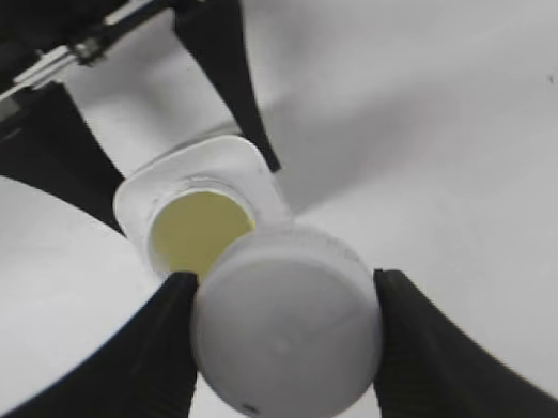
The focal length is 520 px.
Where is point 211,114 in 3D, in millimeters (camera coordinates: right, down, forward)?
(-35, -49, 274)

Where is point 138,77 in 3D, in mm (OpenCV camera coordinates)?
(-72, -68, 272)

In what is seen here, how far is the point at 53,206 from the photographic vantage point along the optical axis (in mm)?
282

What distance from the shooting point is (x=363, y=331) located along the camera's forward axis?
10.6 cm

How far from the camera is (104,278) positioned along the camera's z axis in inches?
11.32

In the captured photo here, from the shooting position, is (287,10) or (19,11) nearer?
(19,11)

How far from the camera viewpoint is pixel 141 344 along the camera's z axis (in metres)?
0.09

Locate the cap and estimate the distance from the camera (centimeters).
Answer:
[287,338], 10.7 centimeters

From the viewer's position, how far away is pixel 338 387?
109 millimetres

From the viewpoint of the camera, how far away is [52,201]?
28.2 centimetres

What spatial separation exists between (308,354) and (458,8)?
21.9 centimetres

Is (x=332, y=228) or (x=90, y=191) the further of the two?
(x=332, y=228)

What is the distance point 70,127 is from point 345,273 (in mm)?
134

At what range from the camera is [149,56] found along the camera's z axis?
0.885 feet

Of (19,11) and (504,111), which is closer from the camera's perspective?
(19,11)

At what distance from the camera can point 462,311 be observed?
0.942 ft

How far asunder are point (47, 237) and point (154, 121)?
8.5 cm

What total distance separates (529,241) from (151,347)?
0.815ft
